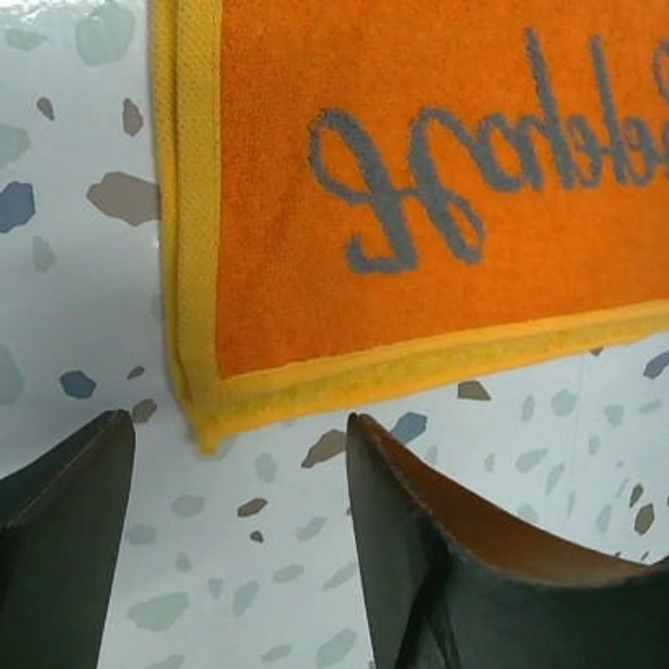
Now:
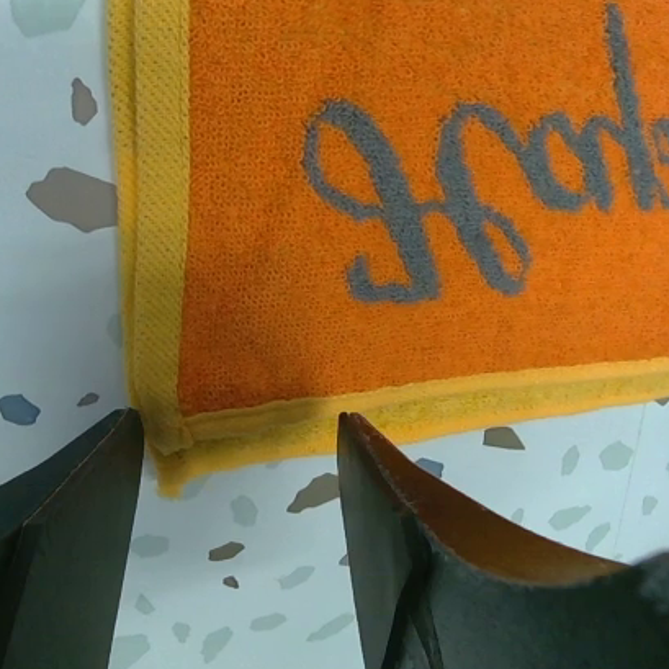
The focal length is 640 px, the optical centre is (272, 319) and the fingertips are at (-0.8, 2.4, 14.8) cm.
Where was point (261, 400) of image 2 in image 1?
[282, 361]
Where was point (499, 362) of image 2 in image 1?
[467, 321]
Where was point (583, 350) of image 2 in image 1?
[531, 308]
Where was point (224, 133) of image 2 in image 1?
[248, 137]
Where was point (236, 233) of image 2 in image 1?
[258, 219]
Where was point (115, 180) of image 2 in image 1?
[158, 180]
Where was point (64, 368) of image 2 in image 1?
[115, 345]
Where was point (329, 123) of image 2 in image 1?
[327, 127]
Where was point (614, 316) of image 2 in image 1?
[552, 278]
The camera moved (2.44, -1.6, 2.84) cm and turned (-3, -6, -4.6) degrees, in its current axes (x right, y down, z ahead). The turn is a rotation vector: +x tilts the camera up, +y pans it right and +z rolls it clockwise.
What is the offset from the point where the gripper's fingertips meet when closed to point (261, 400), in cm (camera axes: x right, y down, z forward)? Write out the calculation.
In image 1: (282, 361)
Lens distortion: small
With the camera's turn undone = (282, 361) rotated by (3, 6, 4.6) degrees = (347, 331)
Parallax in x = 347 − 261 = 86 px
Pixels from centre = 347 − 272 = 75 px
Depth = (focal length × move right − pixels from centre × move ahead) / parallax = (640 × 2.44 − 75 × 2.84) / 86 = (1561.6 − 213) / 86 = 1348.6 / 86 = 15.7 cm
Right of the camera = (x − centre x) × depth / focal length = (261 − 272) × 15.7 / 640 = -0.3 cm
Down from the camera = (y − centre y) × depth / focal length = (400 − 319) × 15.7 / 640 = 2.0 cm
From the fingertips = (right, down, depth) − fingertips = (-0.3, 2.0, 15.7) − (-0.8, 2.4, 14.8) = (0.5, -0.4, 0.9) cm
Is that point where the fingertips would close? maybe
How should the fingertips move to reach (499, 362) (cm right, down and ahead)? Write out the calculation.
In image 1: (467, 321)
Lens distortion: small
With the camera's turn undone = (467, 321) rotated by (3, 6, 4.6) degrees = (544, 306)
Parallax in y = 306 − 362 = -56 px
Pixels from centre = 306 − 319 = -13 px
Depth = (focal length × move down − pixels from centre × move ahead) / parallax = (640 × (-1.6) − (-13) × 2.84) / (-56) = (-1024 − (-36.92)) / (-56) = -987.08 / (-56) = 17.6 cm
Right of the camera = (x − centre x) × depth / focal length = (499 − 272) × 17.6 / 640 = 6.2 cm
Down from the camera = (y − centre y) × depth / focal length = (362 − 319) × 17.6 / 640 = 1.2 cm
From the fingertips = (right, down, depth) − fingertips = (6.2, 1.2, 17.6) − (-0.8, 2.4, 14.8) = (7.0, -1.2, 2.8) cm
Is that point where the fingertips would close? no
